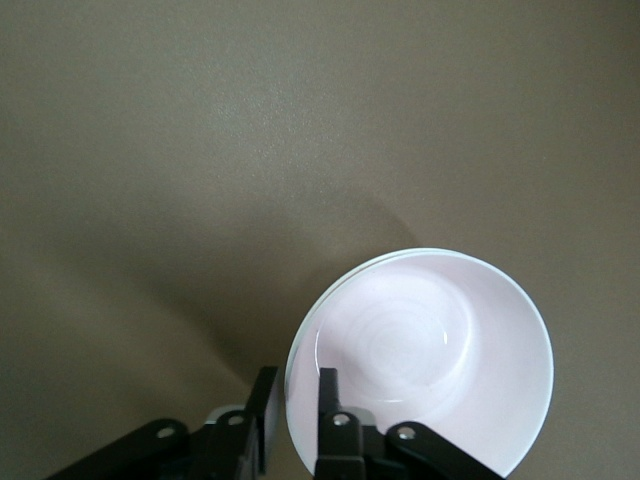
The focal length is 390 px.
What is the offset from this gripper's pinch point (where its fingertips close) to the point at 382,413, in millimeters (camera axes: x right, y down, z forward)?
(41, 25, 35)

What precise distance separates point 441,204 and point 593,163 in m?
0.090

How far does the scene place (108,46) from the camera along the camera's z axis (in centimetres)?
17.3

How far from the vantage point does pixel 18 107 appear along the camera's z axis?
0.171 metres

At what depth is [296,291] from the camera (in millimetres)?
198

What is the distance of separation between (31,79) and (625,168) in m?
0.302

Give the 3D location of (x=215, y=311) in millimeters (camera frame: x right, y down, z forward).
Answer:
(-54, 34, 193)

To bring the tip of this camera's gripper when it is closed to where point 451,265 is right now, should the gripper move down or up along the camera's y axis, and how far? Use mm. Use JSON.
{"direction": "up", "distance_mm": 53}

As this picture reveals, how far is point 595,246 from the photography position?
21.7cm

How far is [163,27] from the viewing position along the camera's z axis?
17.4 cm

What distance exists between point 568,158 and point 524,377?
0.119 meters

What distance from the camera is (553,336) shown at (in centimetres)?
22.2

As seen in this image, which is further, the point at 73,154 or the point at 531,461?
the point at 531,461

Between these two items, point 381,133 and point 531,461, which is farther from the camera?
point 531,461

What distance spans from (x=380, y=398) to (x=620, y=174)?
181 millimetres

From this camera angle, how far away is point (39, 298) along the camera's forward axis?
0.181 meters

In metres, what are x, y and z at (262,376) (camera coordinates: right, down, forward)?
(-0.024, 0.051, 0.151)

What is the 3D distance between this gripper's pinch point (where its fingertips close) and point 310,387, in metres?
0.022

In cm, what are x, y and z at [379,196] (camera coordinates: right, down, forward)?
(2.9, -2.4, 19.8)

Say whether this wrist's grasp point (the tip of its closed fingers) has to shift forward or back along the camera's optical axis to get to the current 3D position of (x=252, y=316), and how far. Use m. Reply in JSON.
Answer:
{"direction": "forward", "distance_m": 0.032}

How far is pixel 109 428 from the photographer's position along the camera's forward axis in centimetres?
19.2

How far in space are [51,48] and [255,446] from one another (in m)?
0.186

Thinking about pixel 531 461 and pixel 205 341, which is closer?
pixel 205 341

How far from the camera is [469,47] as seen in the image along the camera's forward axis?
194mm

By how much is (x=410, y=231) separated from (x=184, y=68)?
13.5 cm
